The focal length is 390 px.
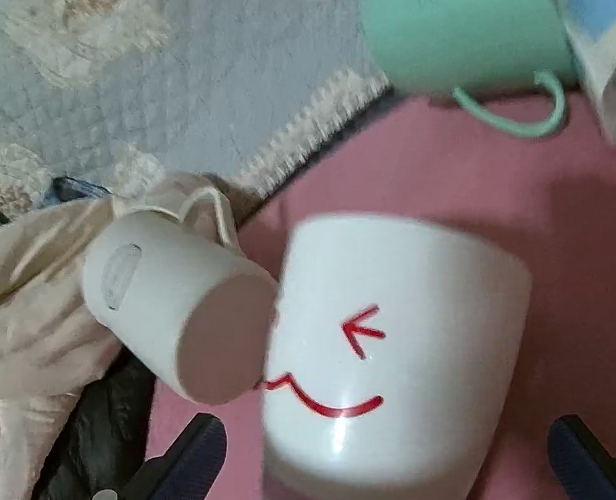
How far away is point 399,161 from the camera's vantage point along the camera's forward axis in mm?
207

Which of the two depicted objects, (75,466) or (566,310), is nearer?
(566,310)

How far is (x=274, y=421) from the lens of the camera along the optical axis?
0.314 feet

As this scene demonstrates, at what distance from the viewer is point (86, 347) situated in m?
0.271

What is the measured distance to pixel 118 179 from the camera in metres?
0.396

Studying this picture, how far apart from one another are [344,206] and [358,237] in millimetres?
131

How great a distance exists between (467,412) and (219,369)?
0.128m

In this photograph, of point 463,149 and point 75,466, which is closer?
point 463,149

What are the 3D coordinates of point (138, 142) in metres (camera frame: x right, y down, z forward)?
(-0.179, -0.114, 0.370)

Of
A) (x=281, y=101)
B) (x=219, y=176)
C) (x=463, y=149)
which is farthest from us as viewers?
(x=219, y=176)

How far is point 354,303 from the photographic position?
8.7cm

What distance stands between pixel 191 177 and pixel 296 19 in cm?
15.0

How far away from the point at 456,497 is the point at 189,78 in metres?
0.362

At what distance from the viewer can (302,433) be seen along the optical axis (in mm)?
87

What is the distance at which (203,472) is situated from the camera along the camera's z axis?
9.4 centimetres

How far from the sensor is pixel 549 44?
12.0cm

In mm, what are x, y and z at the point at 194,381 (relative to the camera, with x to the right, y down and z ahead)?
(-54, 58, 169)

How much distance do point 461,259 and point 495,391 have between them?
3.7cm

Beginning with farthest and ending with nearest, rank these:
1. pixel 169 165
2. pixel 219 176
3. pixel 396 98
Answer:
pixel 169 165
pixel 219 176
pixel 396 98

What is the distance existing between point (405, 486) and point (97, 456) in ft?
0.968

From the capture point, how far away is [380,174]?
21.4 centimetres

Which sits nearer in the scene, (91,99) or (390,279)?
(390,279)

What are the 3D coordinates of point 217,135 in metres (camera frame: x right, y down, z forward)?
(-0.084, -0.104, 0.338)
